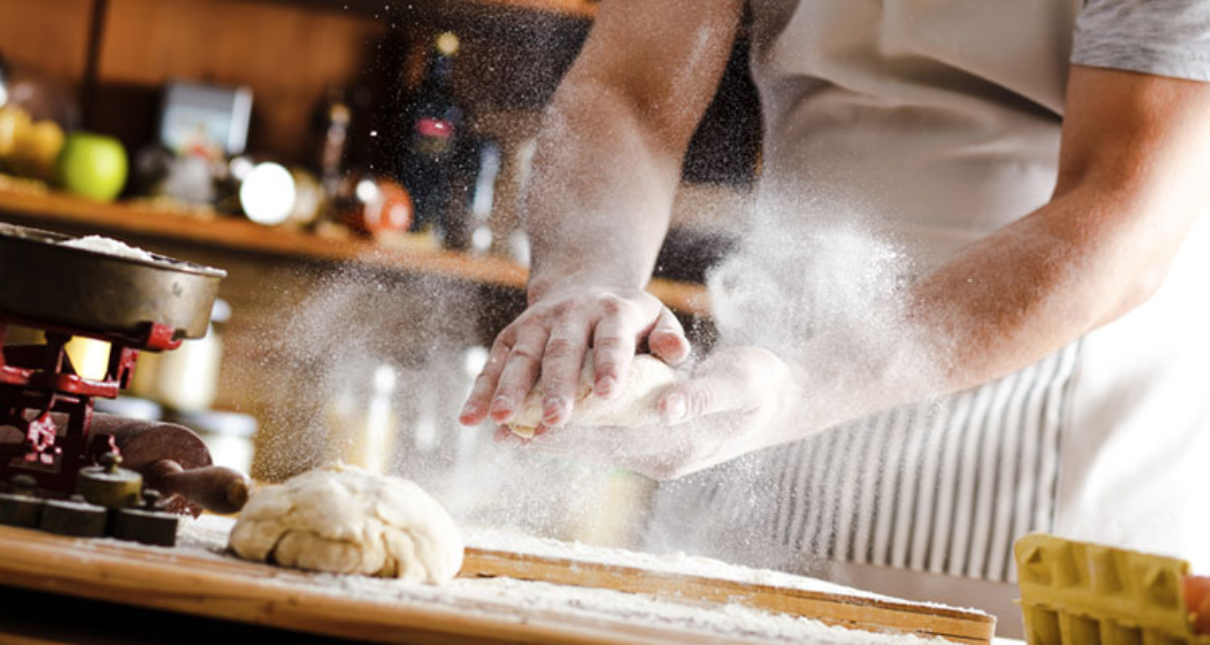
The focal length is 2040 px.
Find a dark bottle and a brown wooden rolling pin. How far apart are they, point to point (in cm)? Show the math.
Dark bottle: at (434, 139), depth ≈ 275.1 cm
Brown wooden rolling pin: at (175, 465), depth ≈ 162.3 cm
Difference across the image ≈ 37.8 cm
Depth difference = 275.1 − 162.3 = 112.8 cm
Total distance = √(difference across the image² + depth difference²) = √(37.8² + 112.8²) = 119.0 cm
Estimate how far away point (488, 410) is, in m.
1.669
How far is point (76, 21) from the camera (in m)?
2.858
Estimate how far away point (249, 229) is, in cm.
266.6
